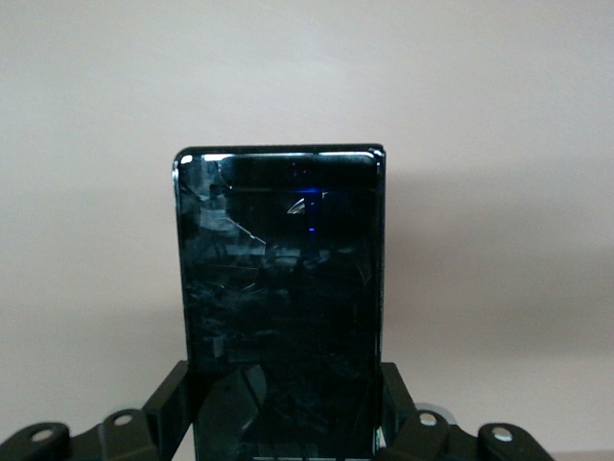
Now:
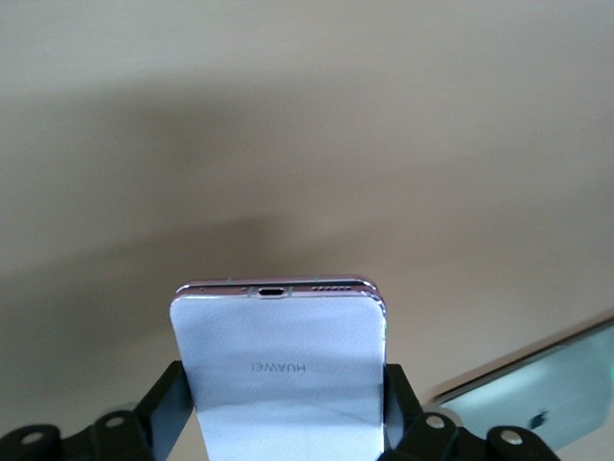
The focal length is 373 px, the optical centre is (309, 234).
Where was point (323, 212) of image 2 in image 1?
hidden
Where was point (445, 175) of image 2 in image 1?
[442, 222]
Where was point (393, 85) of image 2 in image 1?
[384, 125]
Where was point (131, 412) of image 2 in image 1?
on the gripper
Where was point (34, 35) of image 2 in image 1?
[99, 62]
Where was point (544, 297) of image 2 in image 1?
[590, 404]
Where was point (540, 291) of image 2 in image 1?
[583, 394]
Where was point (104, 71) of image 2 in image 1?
[139, 90]
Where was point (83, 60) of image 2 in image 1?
[127, 81]
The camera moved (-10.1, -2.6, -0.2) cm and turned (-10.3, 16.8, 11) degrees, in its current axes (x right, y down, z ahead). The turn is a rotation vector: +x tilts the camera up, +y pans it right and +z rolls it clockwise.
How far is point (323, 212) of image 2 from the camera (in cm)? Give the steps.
In image 1: hidden, so can't triangulate
Depth ≈ 27.6 cm
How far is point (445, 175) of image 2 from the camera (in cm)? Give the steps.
In image 1: (442, 222)
Lens distortion: small
Without the rotation = (442, 222) rotated by (10.3, -16.8, -11) degrees = (319, 142)
Parallax in x = 319 - 445 = -126 px
Pixels from centre = 319 - 309 = 10 px
Depth = (focal length * move right - pixels from centre * move ahead) / parallax = (373 * (-10.1) - 10 * (-0.2)) / (-126) = (-3767.3 - (-2)) / (-126) = -3765.3 / (-126) = 29.9 cm
